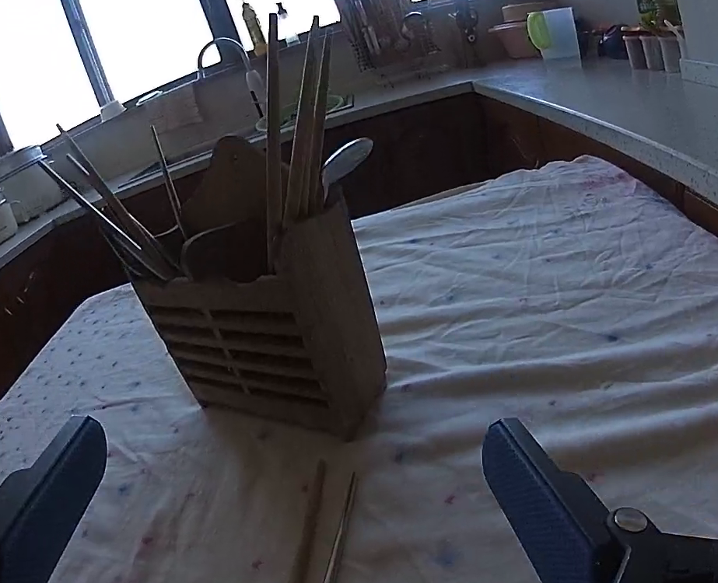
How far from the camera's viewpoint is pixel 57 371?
472 mm

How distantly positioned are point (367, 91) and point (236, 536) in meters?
1.61

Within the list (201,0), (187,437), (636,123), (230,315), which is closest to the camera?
(230,315)

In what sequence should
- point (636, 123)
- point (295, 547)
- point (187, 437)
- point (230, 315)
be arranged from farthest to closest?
point (636, 123)
point (187, 437)
point (230, 315)
point (295, 547)

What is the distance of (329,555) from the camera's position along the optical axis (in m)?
0.22

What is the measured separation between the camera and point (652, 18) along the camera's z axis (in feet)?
2.87

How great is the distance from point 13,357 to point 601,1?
2107 mm

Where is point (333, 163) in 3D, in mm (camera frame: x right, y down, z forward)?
(-13, -70, 258)

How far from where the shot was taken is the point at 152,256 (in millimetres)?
300

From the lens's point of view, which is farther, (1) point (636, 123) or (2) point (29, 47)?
(2) point (29, 47)

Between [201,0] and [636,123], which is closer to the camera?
[636,123]

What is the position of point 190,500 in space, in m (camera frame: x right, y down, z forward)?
(-0.102, 0.133, 0.268)

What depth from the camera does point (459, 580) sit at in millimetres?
187

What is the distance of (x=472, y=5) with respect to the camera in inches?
57.68

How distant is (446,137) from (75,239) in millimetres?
1252

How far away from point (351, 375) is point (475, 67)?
4.980ft

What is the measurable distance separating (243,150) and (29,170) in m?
1.83

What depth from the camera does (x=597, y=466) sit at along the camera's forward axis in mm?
217

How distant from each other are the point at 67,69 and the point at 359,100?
1499 millimetres

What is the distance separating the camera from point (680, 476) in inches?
7.50

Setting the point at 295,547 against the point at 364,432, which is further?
the point at 364,432

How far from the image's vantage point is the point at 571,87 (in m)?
0.81

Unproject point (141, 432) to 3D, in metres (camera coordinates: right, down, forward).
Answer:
(-0.169, 0.114, 0.340)
